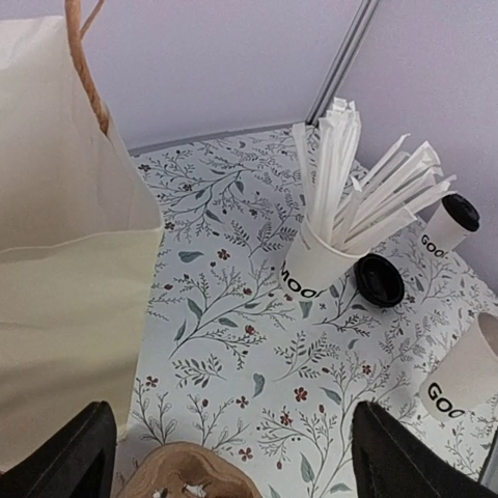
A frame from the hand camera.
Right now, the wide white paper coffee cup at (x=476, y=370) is 306 mm from the gripper tips.
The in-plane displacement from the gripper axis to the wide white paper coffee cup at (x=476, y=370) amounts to 237 mm to the right and 142 mm down.
